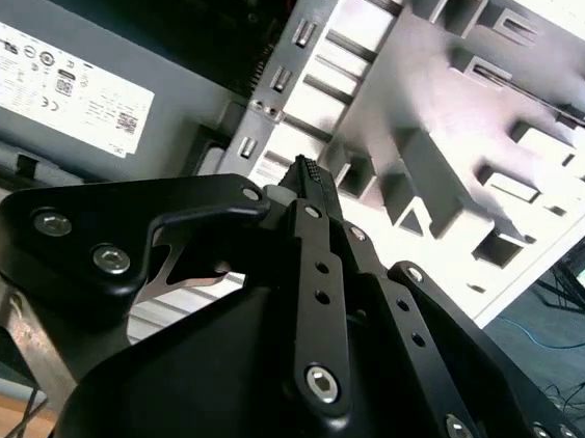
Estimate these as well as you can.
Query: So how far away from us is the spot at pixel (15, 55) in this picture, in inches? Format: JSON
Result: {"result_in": 7.6}
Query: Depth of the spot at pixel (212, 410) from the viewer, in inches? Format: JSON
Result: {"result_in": 2.4}
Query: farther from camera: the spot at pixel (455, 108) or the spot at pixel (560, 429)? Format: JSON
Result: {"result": "spot at pixel (455, 108)"}
